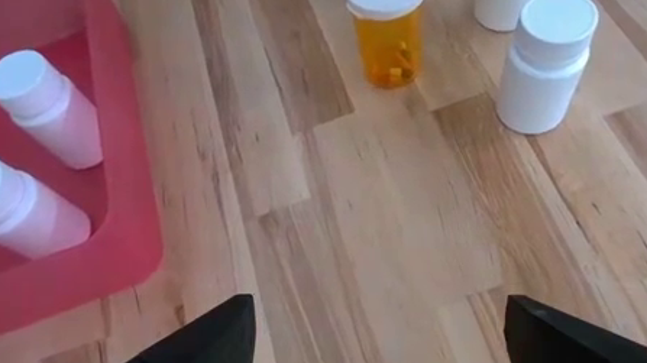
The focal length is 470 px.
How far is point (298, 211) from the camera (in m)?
0.279
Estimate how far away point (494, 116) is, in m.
0.286
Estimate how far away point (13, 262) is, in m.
0.295
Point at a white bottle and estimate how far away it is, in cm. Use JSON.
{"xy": [31, 88], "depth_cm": 25.6}
